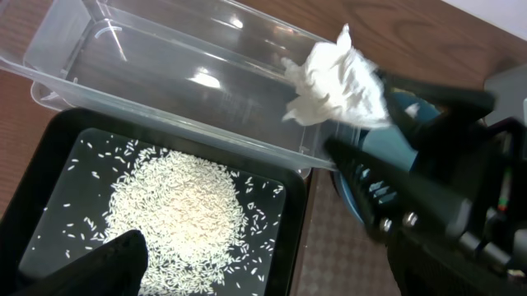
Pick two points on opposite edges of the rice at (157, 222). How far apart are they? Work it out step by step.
Real span ≈ 14.6 cm
Endpoints: (107, 215), (241, 235)
Apparent span = √((241 − 107)² + (235 − 215)²) = 135 px
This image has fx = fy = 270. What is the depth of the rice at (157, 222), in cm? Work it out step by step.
Depth = focal length × real span / apparent span = 270 × 14.6 / 135 = 29.2 cm
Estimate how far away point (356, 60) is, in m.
0.192
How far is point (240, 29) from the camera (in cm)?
29.0
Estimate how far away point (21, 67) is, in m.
0.199
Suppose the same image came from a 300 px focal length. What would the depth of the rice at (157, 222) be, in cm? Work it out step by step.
Depth = focal length × real span / apparent span = 300 × 14.6 / 135 = 32.4 cm
